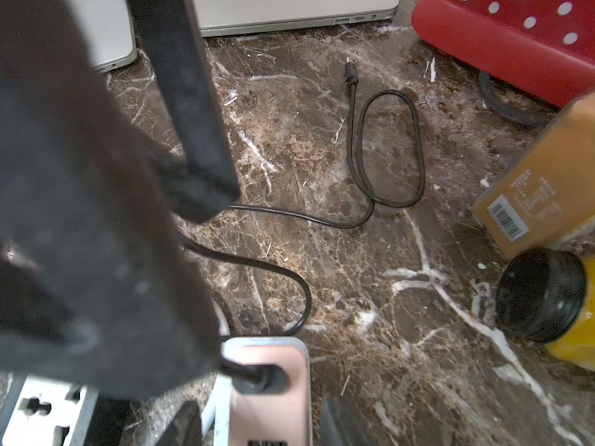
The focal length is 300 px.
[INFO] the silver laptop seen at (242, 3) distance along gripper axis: 0.28 meters
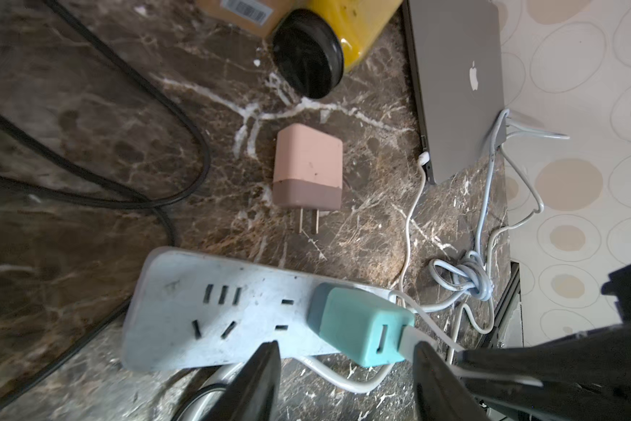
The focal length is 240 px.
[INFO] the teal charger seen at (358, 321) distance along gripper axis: 0.02 meters
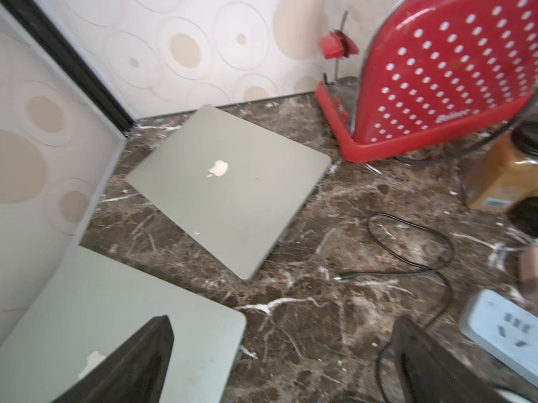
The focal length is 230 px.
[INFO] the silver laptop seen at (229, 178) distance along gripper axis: 0.28 meters
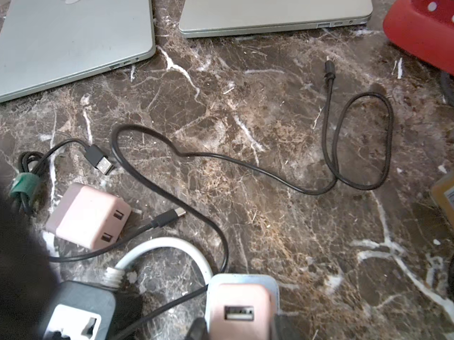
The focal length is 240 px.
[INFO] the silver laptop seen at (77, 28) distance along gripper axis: 0.29 meters
